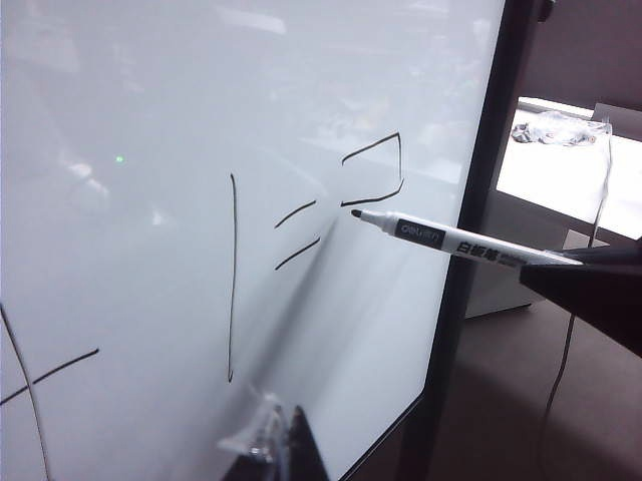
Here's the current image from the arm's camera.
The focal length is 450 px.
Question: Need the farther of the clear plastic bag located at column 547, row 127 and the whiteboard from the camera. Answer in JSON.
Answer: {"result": "clear plastic bag"}

